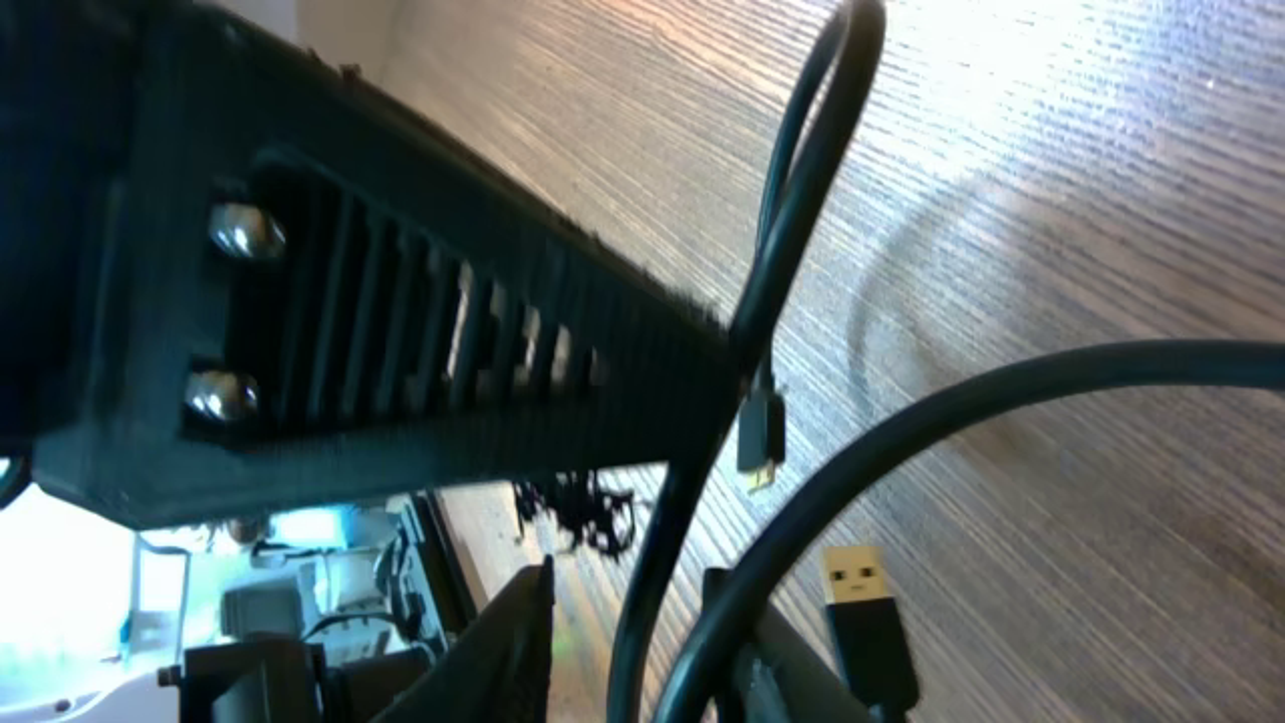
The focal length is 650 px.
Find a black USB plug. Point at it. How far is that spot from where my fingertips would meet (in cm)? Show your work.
Where the fingertips would meet: pixel (634, 599), depth ~ 9.5 cm
Black USB plug: pixel (872, 649), depth ~ 12.9 cm
Ahead = object depth - fingertip depth = 12.9 - 9.5 = 3.4 cm
Right of the fingertips ~ 4.7 cm
Down from the fingertips ~ 2.3 cm
Total distance = sqrt(ahead**2 + right**2 + down**2) = sqrt(3.4**2 + 4.7**2 + 2.3**2) = 6.2 cm
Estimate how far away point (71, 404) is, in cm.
7.7
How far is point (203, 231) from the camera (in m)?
0.074
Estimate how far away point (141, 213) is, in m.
0.073
